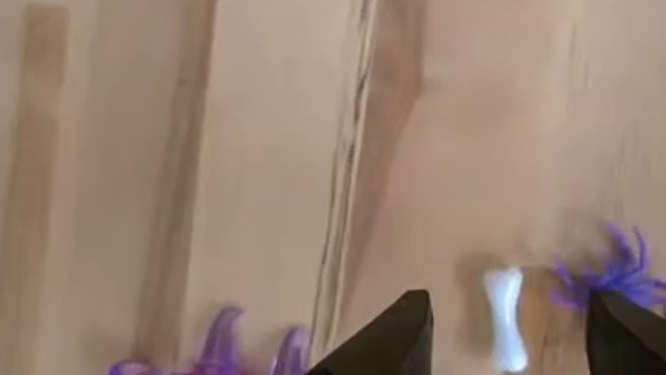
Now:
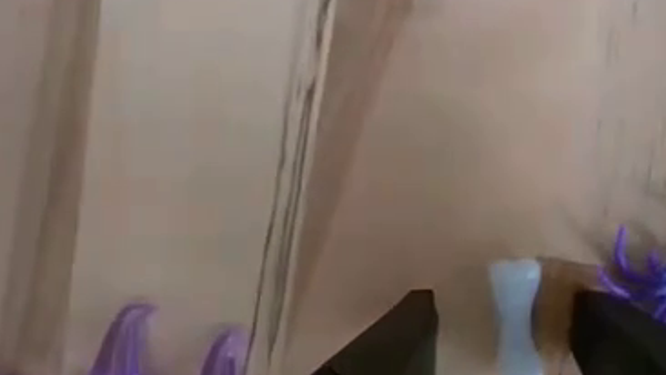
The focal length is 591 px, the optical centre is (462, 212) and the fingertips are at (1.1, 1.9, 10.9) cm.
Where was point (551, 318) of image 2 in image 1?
[531, 311]
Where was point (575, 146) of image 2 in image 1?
[546, 181]
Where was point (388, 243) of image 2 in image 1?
[409, 259]
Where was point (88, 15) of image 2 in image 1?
[197, 105]
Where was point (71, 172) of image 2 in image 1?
[186, 212]
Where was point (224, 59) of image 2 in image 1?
[290, 132]
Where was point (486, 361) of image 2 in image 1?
[483, 343]
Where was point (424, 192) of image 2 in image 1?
[435, 221]
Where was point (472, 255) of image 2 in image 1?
[470, 266]
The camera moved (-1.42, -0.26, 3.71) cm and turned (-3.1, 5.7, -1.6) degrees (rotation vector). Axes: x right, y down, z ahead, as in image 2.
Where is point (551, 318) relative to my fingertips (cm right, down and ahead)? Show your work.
Match in image 1: (531, 311)
Lens distortion: small
Without the rotation = (531, 311) rotated by (3.1, -5.7, 1.6) degrees = (469, 279)
Parallax in x = 469 - 551 = -82 px
Pixels from centre = 469 - 462 = 7 px
Depth = (focal length × move right - pixels from centre × move ahead) / parallax = (591 × (-1.42) - 7 × 3.71) / (-82) = (-839.22 - 25.97) / (-82) = -865.19 / (-82) = 10.6 cm
Right of the camera = (x - centre x) × depth / focal length = (551 - 462) × 10.6 / 591 = 1.6 cm
Down from the camera = (y - centre y) × depth / focal length = (318 - 212) × 10.6 / 591 = 1.9 cm
Offset = (right, down, depth) - fingertips = (1.6, 1.9, 10.6) - (1.1, 1.9, 10.9) = (0.5, 0.0, -0.3) cm
Would closing now pinch that exact spot? yes
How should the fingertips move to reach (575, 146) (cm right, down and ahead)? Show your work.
Match in image 1: (546, 181)
Lens distortion: small
Without the rotation = (546, 181) rotated by (3.1, -5.7, 1.6) degrees = (488, 151)
Parallax in x = 488 - 575 = -87 px
Pixels from centre = 488 - 462 = 26 px
Depth = (focal length × move right - pixels from centre × move ahead) / parallax = (591 × (-1.42) - 26 × 3.71) / (-87) = (-839.22 - 96.46) / (-87) = -935.68 / (-87) = 10.8 cm
Right of the camera = (x - centre x) × depth / focal length = (575 - 462) × 10.8 / 591 = 2.1 cm
Down from the camera = (y - centre y) × depth / focal length = (146 - 212) × 10.8 / 591 = -1.2 cm
Offset = (right, down, depth) - fingertips = (2.1, -1.2, 10.8) - (1.1, 1.9, 10.9) = (1.0, -3.1, -0.1) cm
Would closing now pinch that exact spot? no
